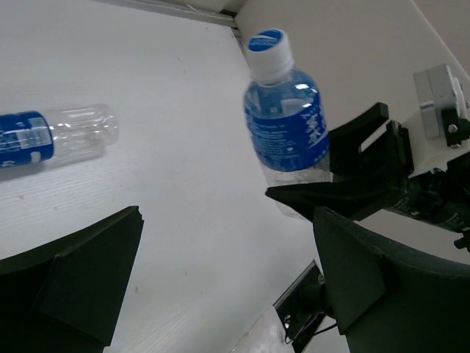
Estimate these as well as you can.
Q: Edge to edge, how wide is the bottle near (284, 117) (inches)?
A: 2.4 inches
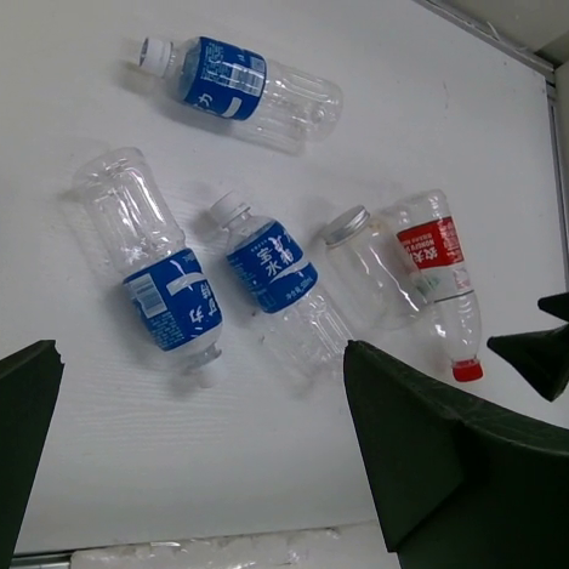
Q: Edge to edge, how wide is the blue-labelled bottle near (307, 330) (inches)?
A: 2.4 inches
